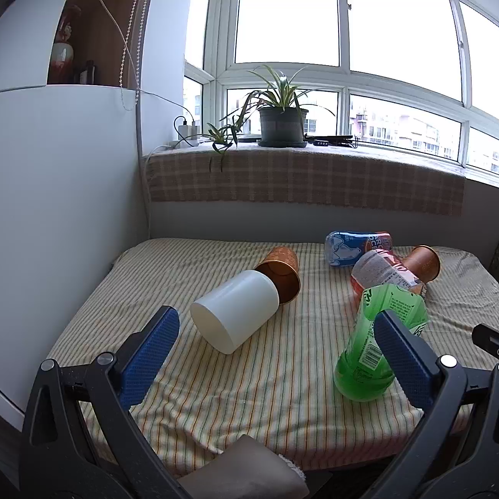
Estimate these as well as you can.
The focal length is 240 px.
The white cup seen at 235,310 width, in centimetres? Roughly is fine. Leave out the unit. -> 7
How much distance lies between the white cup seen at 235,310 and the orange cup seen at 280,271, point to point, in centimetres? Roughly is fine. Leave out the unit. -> 11
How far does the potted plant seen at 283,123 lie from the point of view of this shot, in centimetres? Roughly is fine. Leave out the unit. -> 58
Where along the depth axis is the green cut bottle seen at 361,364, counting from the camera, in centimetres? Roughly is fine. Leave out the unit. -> 17
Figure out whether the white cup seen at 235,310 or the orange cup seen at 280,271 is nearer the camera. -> white cup
